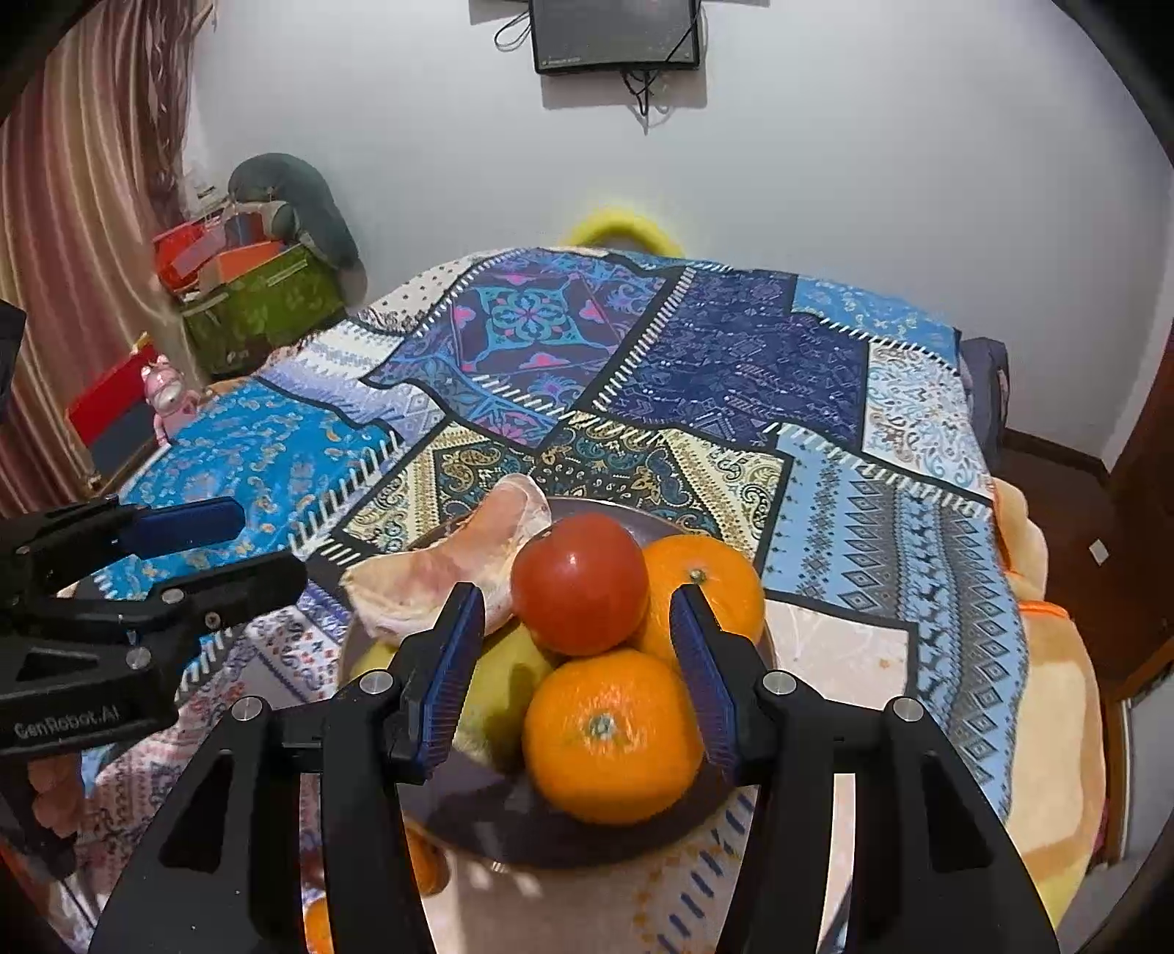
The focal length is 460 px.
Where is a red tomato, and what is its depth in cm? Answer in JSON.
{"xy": [580, 577], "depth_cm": 14.0}
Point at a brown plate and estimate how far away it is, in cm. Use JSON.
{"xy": [475, 809], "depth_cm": 13.7}
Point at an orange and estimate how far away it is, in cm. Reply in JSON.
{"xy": [609, 730], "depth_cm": 12.4}
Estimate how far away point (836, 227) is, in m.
0.876
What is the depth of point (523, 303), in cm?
41.0
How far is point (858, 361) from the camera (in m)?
0.326
